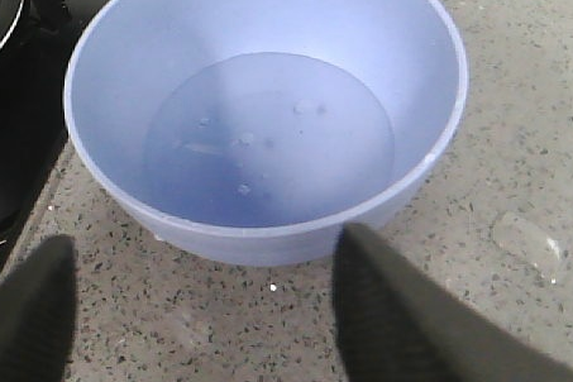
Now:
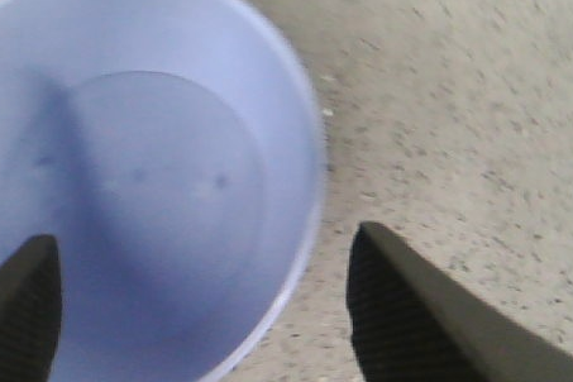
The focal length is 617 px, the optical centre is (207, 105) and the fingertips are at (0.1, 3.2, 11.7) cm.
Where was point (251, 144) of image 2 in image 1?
[382, 116]
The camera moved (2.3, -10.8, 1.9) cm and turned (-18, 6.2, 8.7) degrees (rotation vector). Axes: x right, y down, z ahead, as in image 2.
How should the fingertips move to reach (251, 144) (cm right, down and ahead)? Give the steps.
In image 1: (382, 116)
Lens distortion: small
Without the rotation = (382, 116) rotated by (18, -6.2, -8.7) degrees = (303, -103)
Disparity in y = -103 - 144 = -247 px
Pixels from centre = -103 - 105 = -208 px
Depth = (focal length * move down - pixels from centre * move ahead) / disparity = (617 * (-10.8) - (-208) * 1.9) / (-247) = (-6663.6 - (-395.2)) / (-247) = -6268.4 / (-247) = 25.4 cm
Right of the camera = (x - centre x) * depth / focal length = (251 - 207) * 25.4 / 617 = 1.8 cm
Down from the camera = (y - centre y) * depth / focal length = (144 - 105) * 25.4 / 617 = 1.6 cm
From the fingertips = (right, down, depth) - fingertips = (1.8, 1.6, 25.4) - (0.1, 3.2, 11.7) = (1.7, -1.6, 13.7) cm
Between the fingers? no
